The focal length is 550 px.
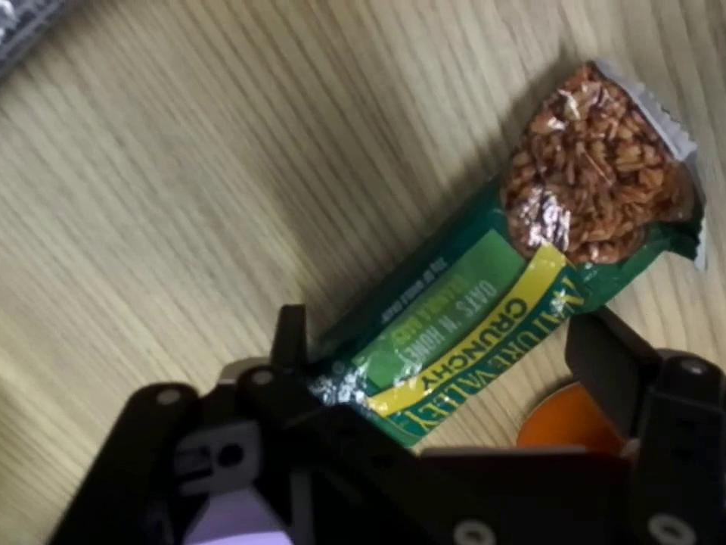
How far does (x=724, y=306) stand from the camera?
0.177m

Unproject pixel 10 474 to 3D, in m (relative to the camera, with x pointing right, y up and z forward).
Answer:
(-0.130, -0.074, 0.198)

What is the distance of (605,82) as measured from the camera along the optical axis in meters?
0.129

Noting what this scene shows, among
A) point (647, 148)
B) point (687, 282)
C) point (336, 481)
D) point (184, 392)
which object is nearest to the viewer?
point (336, 481)

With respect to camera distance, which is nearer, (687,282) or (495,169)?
(495,169)

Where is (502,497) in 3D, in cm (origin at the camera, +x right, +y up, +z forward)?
(2.1, -3.4, 8.5)

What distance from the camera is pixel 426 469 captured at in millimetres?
82

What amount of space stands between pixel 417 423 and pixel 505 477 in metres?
0.072

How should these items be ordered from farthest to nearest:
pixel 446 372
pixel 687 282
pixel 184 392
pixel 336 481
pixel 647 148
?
1. pixel 687 282
2. pixel 446 372
3. pixel 647 148
4. pixel 184 392
5. pixel 336 481

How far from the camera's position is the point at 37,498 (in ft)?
0.674

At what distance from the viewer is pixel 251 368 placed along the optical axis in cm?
12.0

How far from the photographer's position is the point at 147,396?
4.28 inches

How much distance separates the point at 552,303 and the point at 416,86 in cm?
6.5

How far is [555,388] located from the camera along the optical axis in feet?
0.627

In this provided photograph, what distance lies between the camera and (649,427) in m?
0.092

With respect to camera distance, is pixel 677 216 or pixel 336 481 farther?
pixel 677 216

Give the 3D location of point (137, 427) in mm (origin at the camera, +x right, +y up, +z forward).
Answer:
(-41, -28, 98)

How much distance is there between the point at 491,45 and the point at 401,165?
36 millimetres

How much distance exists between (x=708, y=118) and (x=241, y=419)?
5.42 inches

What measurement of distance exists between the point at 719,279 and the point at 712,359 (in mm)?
32

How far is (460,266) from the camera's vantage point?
0.461 ft

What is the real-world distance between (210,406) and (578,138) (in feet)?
0.335

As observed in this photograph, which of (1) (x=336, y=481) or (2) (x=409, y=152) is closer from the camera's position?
(1) (x=336, y=481)
